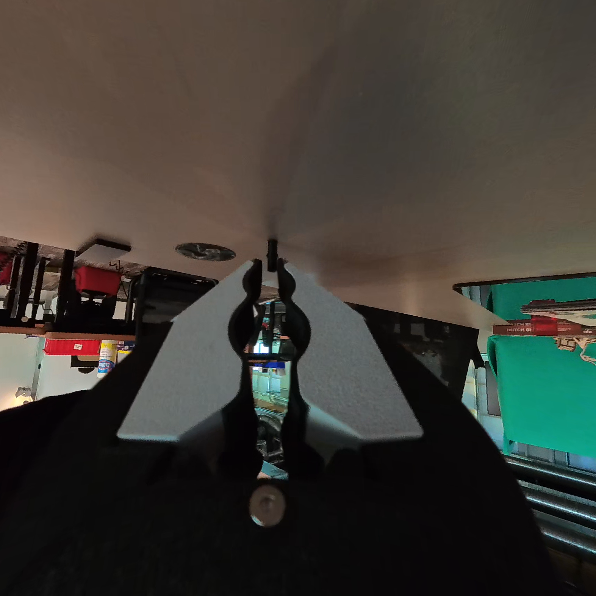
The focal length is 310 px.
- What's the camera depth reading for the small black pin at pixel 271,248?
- 15.4cm
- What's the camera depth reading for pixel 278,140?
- 7.9cm
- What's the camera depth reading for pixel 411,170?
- 9.3cm
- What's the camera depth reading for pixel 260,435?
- 489.3cm
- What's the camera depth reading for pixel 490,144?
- 8.2cm
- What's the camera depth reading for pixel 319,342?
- 8.8cm
